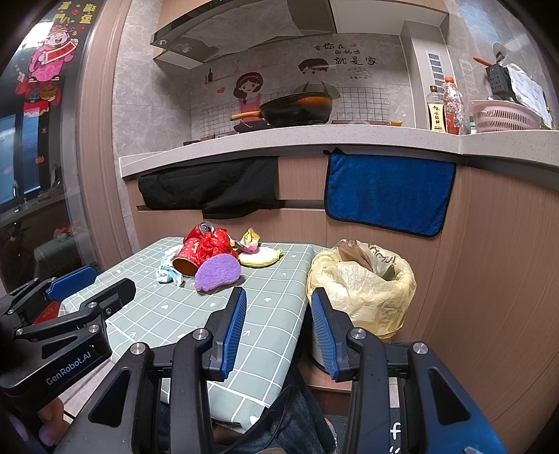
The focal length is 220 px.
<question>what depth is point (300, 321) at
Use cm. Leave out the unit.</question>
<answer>36.9</answer>
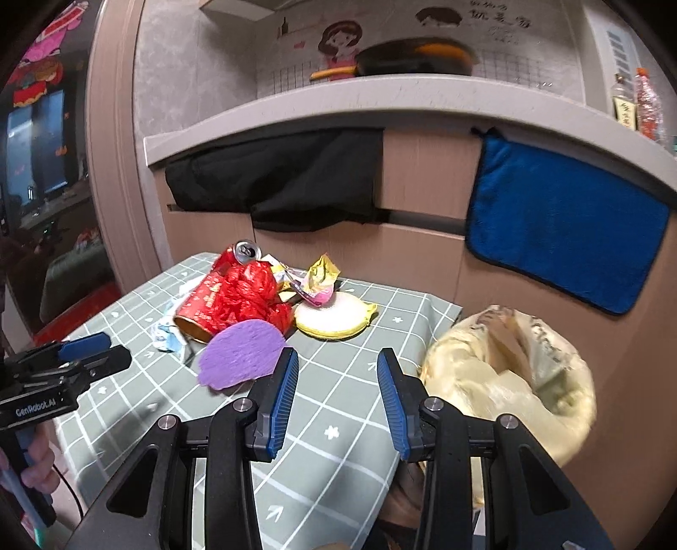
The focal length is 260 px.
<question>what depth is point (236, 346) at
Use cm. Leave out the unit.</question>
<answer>25.7</answer>
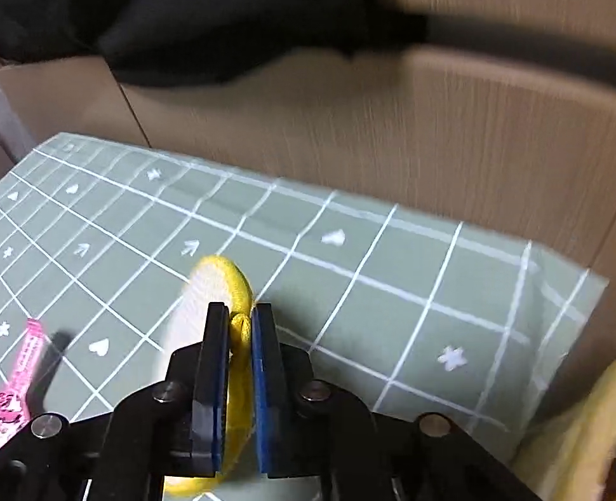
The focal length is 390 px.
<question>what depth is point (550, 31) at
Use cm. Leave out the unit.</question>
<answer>13.1</answer>
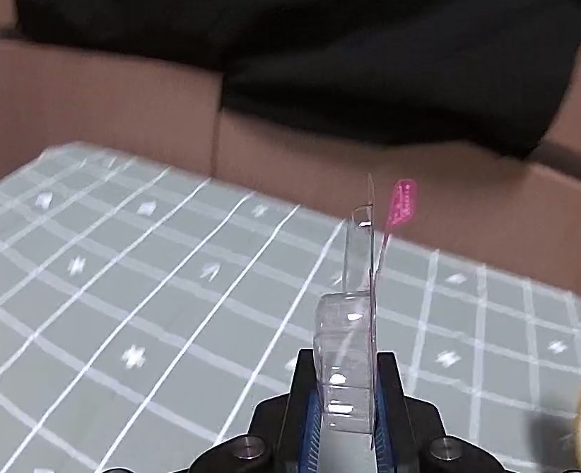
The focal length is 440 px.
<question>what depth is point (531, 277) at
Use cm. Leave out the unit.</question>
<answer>37.5</answer>
